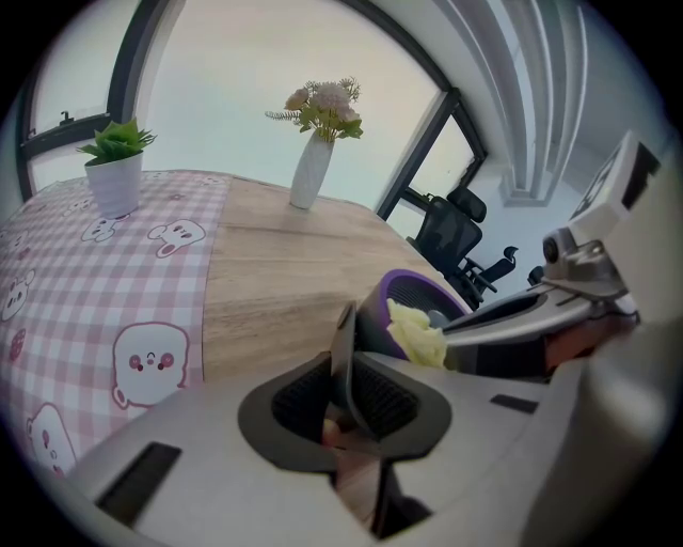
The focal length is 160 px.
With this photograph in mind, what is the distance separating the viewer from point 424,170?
1123 millimetres

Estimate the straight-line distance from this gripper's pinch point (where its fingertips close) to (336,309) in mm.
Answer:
102

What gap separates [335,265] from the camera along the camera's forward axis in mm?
282

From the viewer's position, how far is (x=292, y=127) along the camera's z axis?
638mm

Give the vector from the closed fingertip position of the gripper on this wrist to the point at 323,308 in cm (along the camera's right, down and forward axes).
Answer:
(-2.9, -0.9, 9.4)

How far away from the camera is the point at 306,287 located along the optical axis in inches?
8.51

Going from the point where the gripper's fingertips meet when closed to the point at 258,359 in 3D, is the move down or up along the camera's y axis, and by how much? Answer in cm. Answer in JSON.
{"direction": "down", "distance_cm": 2.5}

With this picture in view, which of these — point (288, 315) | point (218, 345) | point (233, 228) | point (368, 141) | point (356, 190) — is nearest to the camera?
point (218, 345)

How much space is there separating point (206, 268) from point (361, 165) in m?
1.097

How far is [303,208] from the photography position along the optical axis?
40.8cm

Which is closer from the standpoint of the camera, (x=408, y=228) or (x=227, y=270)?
(x=227, y=270)

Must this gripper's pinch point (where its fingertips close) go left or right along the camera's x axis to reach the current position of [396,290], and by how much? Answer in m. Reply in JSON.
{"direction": "right", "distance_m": 0.057}

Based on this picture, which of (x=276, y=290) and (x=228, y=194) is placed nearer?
(x=276, y=290)

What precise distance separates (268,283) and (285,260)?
56mm

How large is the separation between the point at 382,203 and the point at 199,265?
4.241ft

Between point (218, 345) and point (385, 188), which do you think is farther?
point (385, 188)

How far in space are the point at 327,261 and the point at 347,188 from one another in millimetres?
945

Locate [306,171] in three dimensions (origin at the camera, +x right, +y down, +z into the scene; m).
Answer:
(-0.078, -0.241, 0.340)

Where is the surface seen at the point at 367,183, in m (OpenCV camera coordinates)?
(0.200, -0.651, 1.065)

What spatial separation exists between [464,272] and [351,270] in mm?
1904

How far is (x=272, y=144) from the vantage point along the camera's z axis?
26.13 inches

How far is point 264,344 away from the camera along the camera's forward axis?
139mm

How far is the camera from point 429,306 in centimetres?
19.3

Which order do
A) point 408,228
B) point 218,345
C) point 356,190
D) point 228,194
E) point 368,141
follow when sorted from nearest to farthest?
point 218,345 → point 228,194 → point 368,141 → point 356,190 → point 408,228

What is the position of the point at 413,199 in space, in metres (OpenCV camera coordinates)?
(0.643, -0.650, 1.267)

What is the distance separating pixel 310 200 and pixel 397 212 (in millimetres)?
1162

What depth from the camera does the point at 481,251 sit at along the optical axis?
1.928 meters
